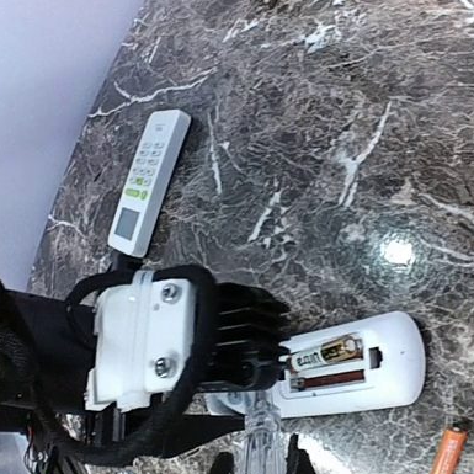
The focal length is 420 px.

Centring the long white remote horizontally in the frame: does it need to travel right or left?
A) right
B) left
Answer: A) right
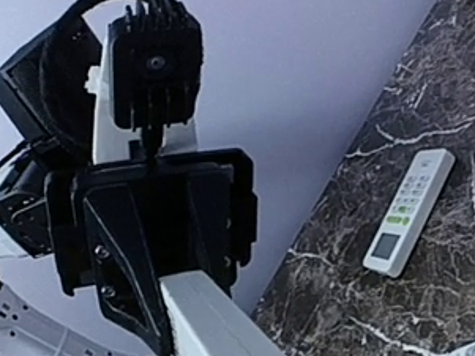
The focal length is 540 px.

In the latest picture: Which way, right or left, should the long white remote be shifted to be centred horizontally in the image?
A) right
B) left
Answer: B) left
